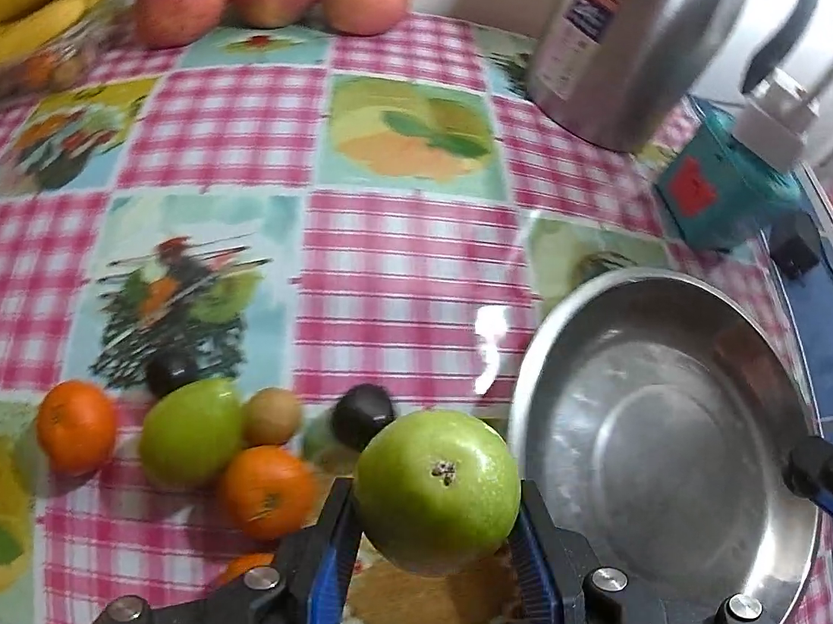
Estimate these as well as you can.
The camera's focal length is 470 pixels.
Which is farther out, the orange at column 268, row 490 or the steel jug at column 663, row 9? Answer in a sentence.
For the orange at column 268, row 490 versus the steel jug at column 663, row 9, the deeper object is the steel jug.
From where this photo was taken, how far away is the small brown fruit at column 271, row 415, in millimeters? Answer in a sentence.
From the lens, the small brown fruit at column 271, row 415 is about 178 mm away.
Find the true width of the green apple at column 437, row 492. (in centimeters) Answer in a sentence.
Measured across, the green apple at column 437, row 492 comes to 3.6 cm.
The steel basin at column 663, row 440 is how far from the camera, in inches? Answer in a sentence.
From where the picture was taken, the steel basin at column 663, row 440 is about 9.6 in away.
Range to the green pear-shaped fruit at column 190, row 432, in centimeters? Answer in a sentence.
The green pear-shaped fruit at column 190, row 432 lies at roughly 15.3 cm from the camera.
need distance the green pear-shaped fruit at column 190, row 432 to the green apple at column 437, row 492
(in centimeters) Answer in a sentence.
The distance from the green pear-shaped fruit at column 190, row 432 to the green apple at column 437, row 492 is 10.8 cm.
